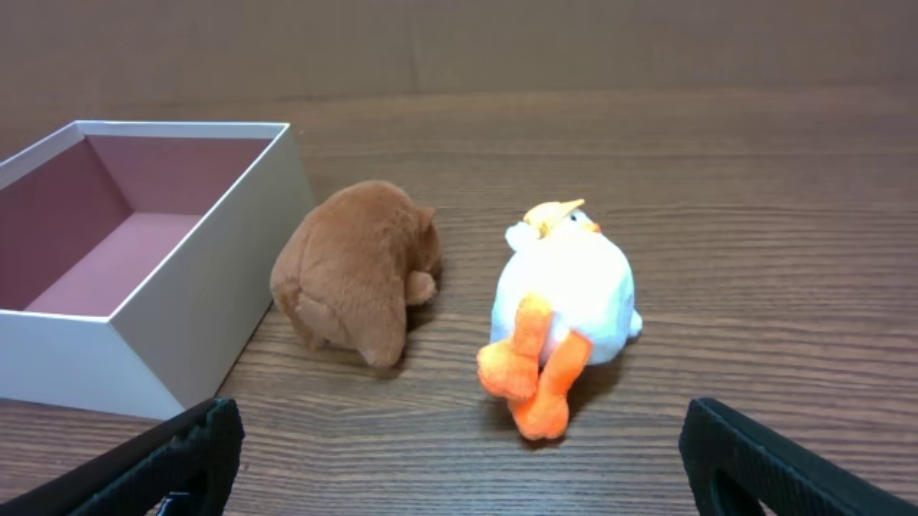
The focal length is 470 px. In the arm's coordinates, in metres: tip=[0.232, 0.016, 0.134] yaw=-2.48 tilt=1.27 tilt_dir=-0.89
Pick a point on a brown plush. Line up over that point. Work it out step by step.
Brown plush: at (359, 275)
Spot straight below the gripper: below the image
Error right in the image ≈ -0.057 m
Error up in the image ≈ 0.133 m
Image right, in the arm's axes = (cos(yaw), sin(yaw)) = (cos(-2.48), sin(-2.48)) = (-0.789, -0.614)
Image up, in the arm's axes = (-sin(yaw), cos(yaw)) = (0.614, -0.789)
Move = error right × image right + error up × image up = -0.057 × (-0.789, -0.614) + 0.133 × (0.614, -0.789) = (0.127, -0.070) m
Goal = tip + move = (0.232, 0.016) + (0.127, -0.070) = (0.359, -0.054) m
Length of the move = √(0.127² + (-0.070)²) = 0.145 m
Lined up before the move (within 0.02 m)? 0.145 ≥ 0.02, so no
